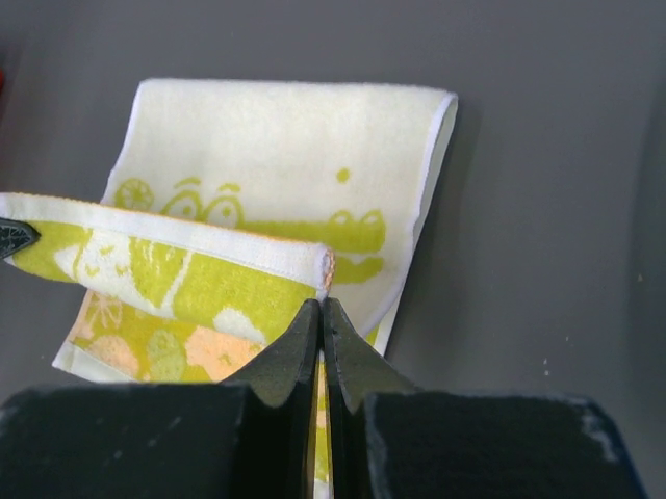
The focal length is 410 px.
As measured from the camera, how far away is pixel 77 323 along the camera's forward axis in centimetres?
31.5

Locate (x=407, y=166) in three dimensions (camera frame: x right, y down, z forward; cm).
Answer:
(4.3, -4.9, 23.4)

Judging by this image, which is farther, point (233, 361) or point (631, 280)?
point (233, 361)

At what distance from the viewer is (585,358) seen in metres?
0.188

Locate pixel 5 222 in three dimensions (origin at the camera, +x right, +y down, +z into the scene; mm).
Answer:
(-197, -18, 242)

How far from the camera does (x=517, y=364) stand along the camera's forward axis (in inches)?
7.79

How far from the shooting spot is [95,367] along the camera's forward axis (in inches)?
11.73

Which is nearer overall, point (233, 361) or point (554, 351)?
point (554, 351)

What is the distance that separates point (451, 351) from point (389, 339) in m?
0.033

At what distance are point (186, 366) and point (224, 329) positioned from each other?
0.101m

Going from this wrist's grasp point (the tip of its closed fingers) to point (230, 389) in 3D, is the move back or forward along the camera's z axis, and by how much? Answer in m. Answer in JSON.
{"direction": "back", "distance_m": 0.115}

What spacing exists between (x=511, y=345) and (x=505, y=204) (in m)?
0.074

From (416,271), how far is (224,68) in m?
0.226

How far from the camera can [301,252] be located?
16.3 centimetres

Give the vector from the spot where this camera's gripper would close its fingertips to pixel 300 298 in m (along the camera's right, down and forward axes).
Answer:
(-0.009, -0.002, 0.012)

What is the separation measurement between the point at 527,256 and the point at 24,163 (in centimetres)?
45.3

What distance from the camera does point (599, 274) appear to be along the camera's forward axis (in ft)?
0.633

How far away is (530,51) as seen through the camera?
0.755ft

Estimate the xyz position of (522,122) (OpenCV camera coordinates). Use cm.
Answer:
(10.5, -7.2, 22.3)

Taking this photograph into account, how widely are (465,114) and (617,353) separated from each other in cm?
14.7

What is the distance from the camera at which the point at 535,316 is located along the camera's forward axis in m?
0.199

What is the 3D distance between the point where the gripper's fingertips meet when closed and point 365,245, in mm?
89

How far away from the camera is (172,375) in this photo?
0.888 feet

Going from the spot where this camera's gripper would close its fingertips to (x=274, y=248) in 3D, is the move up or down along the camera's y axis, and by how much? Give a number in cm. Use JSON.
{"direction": "up", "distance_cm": 2.2}

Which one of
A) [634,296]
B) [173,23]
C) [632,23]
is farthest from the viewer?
[173,23]

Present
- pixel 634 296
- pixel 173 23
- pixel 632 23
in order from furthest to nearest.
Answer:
1. pixel 173 23
2. pixel 632 23
3. pixel 634 296

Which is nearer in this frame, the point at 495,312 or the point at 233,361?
the point at 495,312
